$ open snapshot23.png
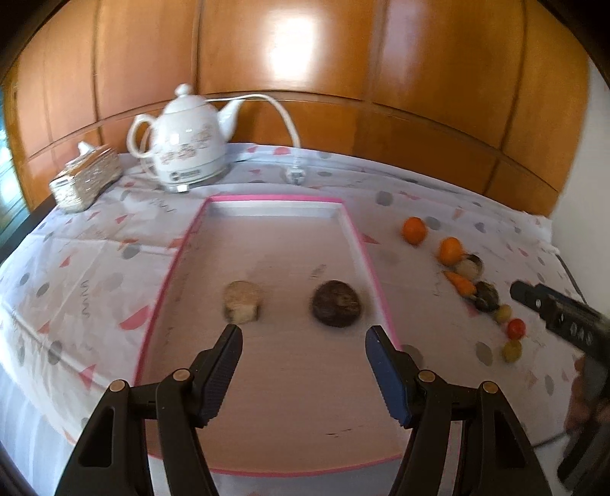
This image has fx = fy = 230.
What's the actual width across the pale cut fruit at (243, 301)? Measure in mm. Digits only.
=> 31
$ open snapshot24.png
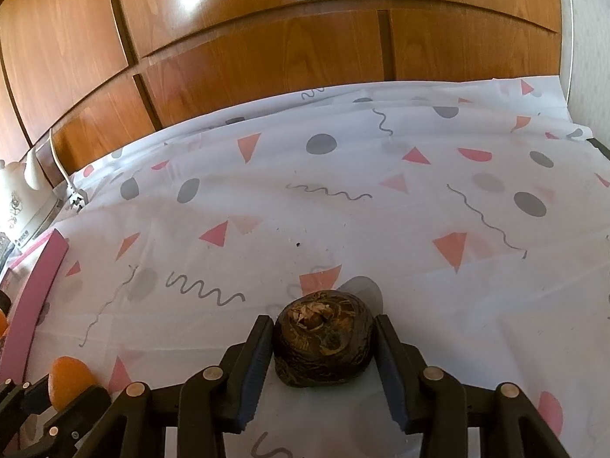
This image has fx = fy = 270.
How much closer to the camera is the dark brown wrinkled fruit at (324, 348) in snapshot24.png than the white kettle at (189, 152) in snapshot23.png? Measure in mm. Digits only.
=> 223
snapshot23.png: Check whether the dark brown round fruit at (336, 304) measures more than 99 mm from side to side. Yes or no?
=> no
